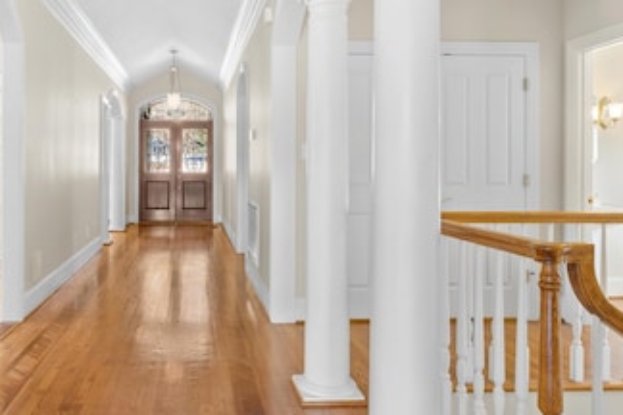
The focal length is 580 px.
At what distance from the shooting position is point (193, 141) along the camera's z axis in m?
11.6

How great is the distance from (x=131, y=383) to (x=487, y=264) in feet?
9.08

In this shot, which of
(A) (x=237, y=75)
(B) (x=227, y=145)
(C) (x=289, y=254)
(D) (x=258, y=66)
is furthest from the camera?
(B) (x=227, y=145)

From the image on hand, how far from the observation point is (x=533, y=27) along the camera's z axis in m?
4.75

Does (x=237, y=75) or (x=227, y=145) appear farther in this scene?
(x=227, y=145)

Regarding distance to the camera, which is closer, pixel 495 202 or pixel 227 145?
pixel 495 202

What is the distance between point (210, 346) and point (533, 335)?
7.30ft

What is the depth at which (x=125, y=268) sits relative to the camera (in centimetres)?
643

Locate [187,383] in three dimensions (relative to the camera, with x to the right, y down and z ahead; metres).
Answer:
(-0.68, 0.95, 3.16)

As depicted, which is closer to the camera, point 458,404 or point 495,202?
point 458,404

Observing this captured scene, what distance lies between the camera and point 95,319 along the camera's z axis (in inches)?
169

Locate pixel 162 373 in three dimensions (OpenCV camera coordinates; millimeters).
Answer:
(-856, 938, 3280)

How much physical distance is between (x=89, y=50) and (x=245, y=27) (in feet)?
6.28

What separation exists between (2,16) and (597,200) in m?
5.82

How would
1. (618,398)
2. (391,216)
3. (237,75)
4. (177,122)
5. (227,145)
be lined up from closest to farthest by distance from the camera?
(391,216) < (618,398) < (237,75) < (227,145) < (177,122)

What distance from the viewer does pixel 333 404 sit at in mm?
2996

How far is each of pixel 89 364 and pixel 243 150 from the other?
499 cm

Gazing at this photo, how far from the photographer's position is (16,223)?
158 inches

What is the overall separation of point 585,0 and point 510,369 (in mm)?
2737

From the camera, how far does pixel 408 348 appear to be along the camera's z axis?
6.35 feet

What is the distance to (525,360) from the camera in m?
2.24

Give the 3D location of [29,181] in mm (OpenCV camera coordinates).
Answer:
(-2194, -197, 4239)

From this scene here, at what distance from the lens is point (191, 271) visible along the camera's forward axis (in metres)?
6.38
